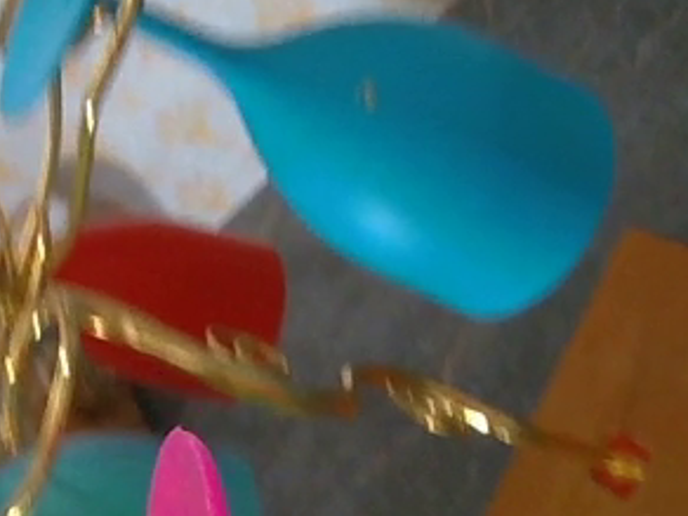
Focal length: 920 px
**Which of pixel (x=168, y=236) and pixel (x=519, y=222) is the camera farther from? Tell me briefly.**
I think pixel (x=168, y=236).

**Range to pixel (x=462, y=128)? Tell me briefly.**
It's roughly 0.27 metres from the lens.

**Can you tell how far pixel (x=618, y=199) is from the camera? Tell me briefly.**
Maybe 0.53 metres.

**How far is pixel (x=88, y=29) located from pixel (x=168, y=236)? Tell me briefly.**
I get 0.21 metres.

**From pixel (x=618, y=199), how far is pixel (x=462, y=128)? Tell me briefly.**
My estimate is 0.28 metres.

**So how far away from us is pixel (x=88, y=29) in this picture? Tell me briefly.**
0.21 metres, roughly.

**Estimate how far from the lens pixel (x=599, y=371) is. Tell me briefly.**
Roughly 0.47 metres from the viewpoint.

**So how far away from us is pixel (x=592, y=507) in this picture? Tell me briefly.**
Maybe 0.45 metres.

